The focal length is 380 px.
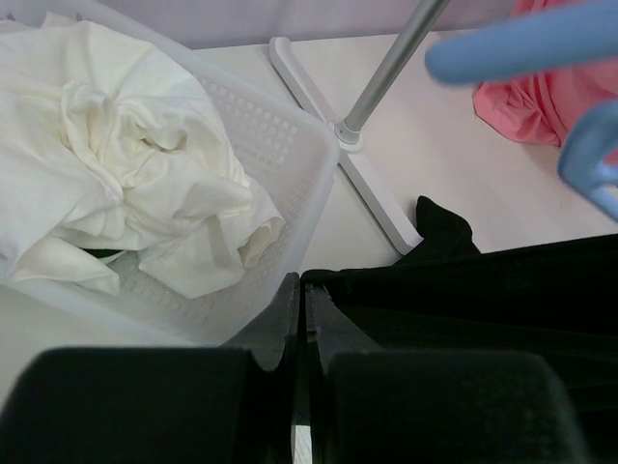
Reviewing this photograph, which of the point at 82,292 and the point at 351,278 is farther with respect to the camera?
the point at 82,292

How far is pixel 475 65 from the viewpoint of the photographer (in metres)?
0.074

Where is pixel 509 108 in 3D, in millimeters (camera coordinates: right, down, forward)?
(354, -226, 664)

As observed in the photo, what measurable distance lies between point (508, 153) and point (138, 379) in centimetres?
71.7

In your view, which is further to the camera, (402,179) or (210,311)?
(402,179)

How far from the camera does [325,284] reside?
0.135 metres

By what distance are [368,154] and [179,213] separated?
302 mm

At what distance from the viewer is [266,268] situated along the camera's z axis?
33.5 cm

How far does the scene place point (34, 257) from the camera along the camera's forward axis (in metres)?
0.254

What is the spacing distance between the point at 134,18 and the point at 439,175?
453 millimetres

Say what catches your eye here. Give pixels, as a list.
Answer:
- blue hanger [526,43]

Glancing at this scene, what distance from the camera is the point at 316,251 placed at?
0.442 m

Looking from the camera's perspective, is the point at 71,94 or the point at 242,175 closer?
the point at 71,94

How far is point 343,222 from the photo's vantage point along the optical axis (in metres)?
0.472

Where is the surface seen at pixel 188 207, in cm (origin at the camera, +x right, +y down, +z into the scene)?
(-10.7, -2.5, 32.9)

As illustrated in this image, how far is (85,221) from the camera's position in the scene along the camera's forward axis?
27.6 cm

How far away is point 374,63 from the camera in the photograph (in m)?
0.627

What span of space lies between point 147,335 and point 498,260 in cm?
22.6
